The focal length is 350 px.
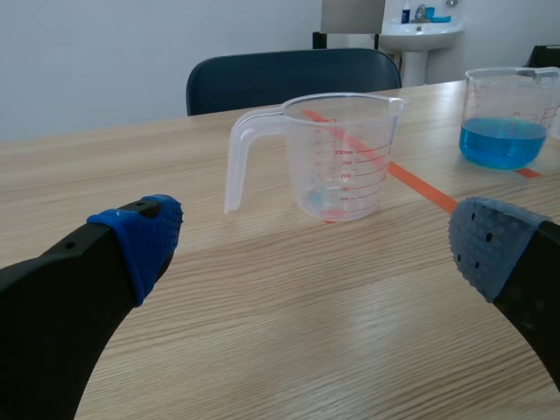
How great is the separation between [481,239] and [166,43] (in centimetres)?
175.6

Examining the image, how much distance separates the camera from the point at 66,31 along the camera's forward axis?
133.3 centimetres

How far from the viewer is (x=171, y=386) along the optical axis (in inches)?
6.45

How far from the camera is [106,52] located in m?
1.44

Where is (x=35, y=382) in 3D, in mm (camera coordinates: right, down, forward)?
(-44, 30, 61)

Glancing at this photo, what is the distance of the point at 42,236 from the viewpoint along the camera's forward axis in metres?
0.28

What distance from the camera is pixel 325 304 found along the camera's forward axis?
0.673 ft

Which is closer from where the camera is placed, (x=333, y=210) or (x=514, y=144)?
(x=333, y=210)

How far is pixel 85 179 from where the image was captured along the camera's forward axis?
38.4cm

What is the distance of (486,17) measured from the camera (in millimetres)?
2138

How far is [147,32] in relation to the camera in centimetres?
149.0

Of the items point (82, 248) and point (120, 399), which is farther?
point (120, 399)

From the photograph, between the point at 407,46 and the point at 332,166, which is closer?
the point at 332,166

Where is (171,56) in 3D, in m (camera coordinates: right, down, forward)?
(-0.516, -0.743, 1.587)

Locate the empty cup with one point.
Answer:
[337, 157]

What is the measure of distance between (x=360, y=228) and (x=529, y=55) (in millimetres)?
2633

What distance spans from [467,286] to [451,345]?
5.0 cm

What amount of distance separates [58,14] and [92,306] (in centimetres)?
166.9
